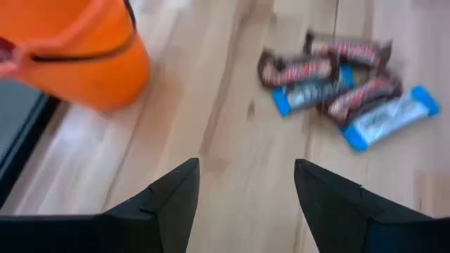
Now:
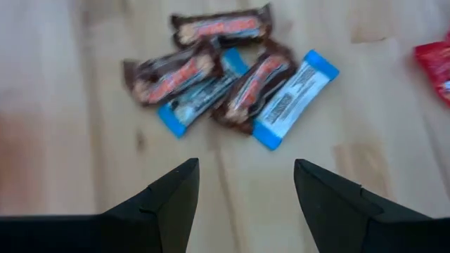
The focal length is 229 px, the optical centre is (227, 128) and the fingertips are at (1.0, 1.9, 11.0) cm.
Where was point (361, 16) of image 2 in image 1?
out of view
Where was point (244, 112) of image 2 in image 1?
[344, 112]
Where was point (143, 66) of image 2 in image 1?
[276, 56]
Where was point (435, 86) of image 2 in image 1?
out of view
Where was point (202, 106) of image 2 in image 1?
[312, 98]
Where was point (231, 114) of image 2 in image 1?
[333, 111]
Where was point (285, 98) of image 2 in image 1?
[380, 114]
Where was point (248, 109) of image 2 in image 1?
[347, 112]
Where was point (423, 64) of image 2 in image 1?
out of view
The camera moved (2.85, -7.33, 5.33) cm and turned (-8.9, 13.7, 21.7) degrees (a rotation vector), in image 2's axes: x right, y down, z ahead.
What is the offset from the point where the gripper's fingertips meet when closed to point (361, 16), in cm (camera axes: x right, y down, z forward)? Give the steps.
Match in image 1: out of view, so can't triangulate
Depth ~ 22.2 cm
Right of the camera ~ 13.2 cm
Down from the camera ~ -11.1 cm
From the fingertips = (right, down, depth) - fingertips = (13.2, -11.1, 22.2) - (1.0, 1.9, 11.0) = (12.2, -13.0, 11.2) cm
If I closed now, would that point be between the fingertips? no
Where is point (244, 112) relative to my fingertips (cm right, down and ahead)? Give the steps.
Match in image 1: (344, 112)
Lens distortion: small
Without the rotation = (344, 112) rotated by (8.9, -13.7, -21.7) degrees = (266, 48)
Parallax in y = 48 - 112 = -64 px
Pixels from centre = 48 - 128 = -80 px
Depth = (focal length * move down - pixels from centre * move ahead) / parallax = (229 * (-7.33) - (-80) * 5.33) / (-64) = (-1678.57 - (-426.4)) / (-64) = -1252.17 / (-64) = 19.6 cm
Right of the camera = (x - centre x) * depth / focal length = (244 - 227) * 19.6 / 229 = 1.5 cm
Down from the camera = (y - centre y) * depth / focal length = (112 - 128) * 19.6 / 229 = -1.4 cm
From the fingertips = (right, down, depth) - fingertips = (1.5, -1.4, 19.6) - (1.0, 1.9, 11.0) = (0.5, -3.3, 8.6) cm
If I closed now, would that point be between the fingertips? no
